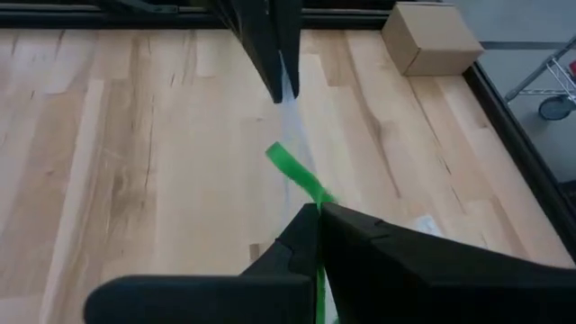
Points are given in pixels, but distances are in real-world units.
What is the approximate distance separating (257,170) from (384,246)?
276 millimetres

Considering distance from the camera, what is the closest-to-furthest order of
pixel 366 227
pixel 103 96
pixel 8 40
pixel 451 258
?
1. pixel 451 258
2. pixel 366 227
3. pixel 103 96
4. pixel 8 40

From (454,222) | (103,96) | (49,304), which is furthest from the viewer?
(103,96)

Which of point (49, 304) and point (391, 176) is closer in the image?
point (49, 304)

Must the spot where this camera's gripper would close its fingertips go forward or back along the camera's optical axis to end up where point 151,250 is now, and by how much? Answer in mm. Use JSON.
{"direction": "forward", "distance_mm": 167}

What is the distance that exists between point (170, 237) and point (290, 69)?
8.94 inches

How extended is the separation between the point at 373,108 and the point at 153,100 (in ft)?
0.945

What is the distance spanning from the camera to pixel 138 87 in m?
0.368

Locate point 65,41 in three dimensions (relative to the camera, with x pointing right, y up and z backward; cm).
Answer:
(-30.3, 16.5, -39.0)

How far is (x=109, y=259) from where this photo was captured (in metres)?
0.267

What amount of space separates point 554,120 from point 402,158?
1.626 meters

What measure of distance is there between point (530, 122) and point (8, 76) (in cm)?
189.3

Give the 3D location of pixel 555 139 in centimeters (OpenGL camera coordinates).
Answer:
(129.2, 12.2, -140.1)

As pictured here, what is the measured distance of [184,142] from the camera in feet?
1.106

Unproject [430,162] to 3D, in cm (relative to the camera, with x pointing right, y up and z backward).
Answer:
(17.9, 0.2, -36.9)

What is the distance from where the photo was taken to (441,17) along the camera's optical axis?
1.446 feet

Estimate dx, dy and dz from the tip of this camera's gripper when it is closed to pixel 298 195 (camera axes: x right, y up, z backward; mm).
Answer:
(-1, -16, -213)

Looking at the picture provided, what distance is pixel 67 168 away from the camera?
0.998ft

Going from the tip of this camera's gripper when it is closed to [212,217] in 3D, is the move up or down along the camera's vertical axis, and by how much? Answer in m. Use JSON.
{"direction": "down", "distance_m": 0.036}

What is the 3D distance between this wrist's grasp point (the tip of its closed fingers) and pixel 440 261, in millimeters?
60

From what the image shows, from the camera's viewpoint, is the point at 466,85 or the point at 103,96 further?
the point at 466,85

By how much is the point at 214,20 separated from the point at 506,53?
2.010 meters

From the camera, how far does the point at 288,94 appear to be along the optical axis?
12.6 centimetres

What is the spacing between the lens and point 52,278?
254 mm

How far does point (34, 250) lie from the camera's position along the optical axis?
26.3 cm

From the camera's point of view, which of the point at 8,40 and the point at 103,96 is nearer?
the point at 103,96

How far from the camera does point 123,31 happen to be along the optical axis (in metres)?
0.412
